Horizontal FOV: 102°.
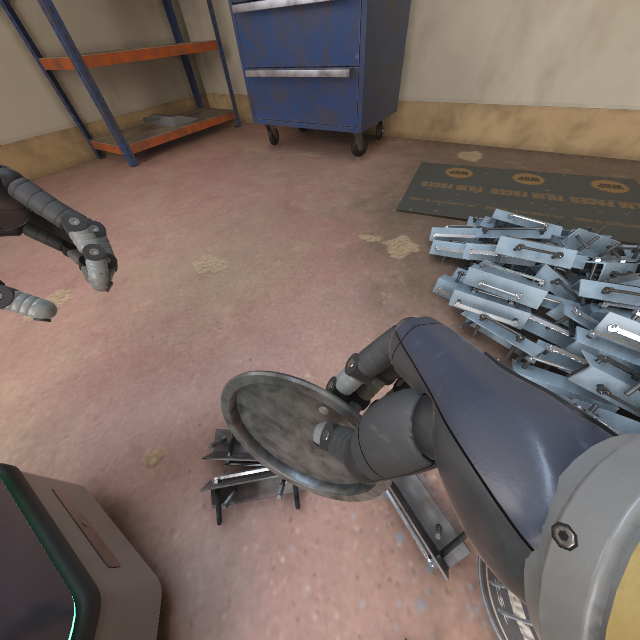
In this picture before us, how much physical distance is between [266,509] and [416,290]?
577mm

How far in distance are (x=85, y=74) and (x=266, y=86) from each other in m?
0.828

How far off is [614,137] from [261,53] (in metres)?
1.623

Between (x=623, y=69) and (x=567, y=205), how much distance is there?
0.662 meters

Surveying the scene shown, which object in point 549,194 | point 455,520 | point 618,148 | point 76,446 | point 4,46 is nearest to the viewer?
point 455,520

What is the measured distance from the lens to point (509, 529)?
0.055 m

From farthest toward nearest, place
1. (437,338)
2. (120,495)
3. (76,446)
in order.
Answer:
(76,446)
(120,495)
(437,338)

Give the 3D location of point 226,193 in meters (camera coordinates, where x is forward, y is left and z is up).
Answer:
(1.168, 0.423, 0.572)

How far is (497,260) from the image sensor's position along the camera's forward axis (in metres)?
0.608

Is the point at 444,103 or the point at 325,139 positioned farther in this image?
the point at 325,139

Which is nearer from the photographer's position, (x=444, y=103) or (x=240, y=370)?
(x=240, y=370)

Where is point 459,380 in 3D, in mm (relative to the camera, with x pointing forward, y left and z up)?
(83, -45, -19)

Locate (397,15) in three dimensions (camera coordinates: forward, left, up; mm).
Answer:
(1115, -335, 1315)

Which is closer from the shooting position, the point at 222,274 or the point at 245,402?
the point at 245,402

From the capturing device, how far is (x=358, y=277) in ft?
2.403

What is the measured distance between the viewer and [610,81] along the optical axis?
103.6 centimetres

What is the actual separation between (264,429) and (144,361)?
0.496 m

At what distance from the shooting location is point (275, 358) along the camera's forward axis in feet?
1.873

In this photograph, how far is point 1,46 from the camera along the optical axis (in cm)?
122.1

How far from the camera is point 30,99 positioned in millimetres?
1347

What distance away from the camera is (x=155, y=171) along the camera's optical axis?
55.87 inches

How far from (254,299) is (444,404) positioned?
660 millimetres

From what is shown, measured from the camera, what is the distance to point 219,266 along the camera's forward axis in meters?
0.808
